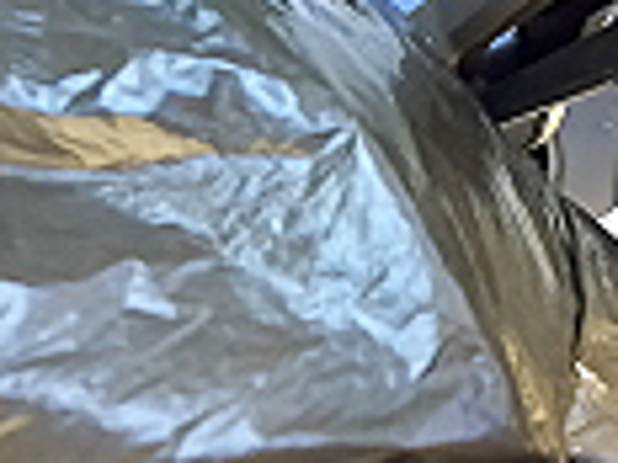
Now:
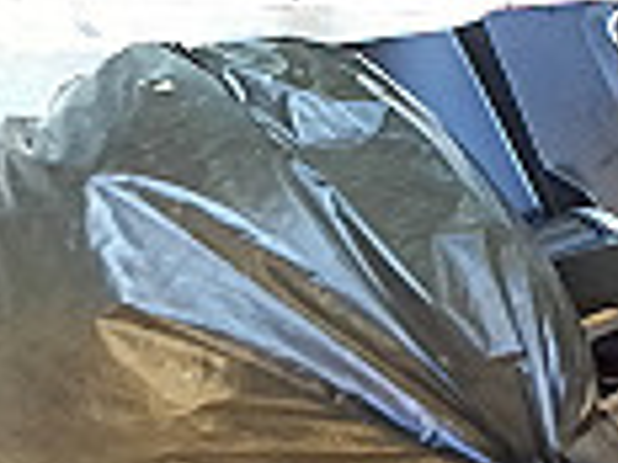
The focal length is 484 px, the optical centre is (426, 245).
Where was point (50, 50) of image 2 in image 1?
out of view
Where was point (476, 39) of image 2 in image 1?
out of view
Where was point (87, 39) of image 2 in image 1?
out of view
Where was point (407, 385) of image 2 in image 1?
out of view
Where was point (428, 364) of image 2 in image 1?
out of view
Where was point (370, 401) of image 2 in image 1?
out of view
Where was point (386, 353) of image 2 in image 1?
out of view
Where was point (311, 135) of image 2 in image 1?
out of view
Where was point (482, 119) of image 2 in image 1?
out of view
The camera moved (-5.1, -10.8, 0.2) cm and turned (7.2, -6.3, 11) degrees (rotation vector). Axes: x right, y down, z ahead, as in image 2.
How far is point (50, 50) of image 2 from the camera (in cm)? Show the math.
In image 1: out of view, so can't triangulate
Depth by eye: about 61.9 cm
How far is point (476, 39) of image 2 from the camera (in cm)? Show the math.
In image 1: out of view, so can't triangulate
Depth by eye: about 54.9 cm
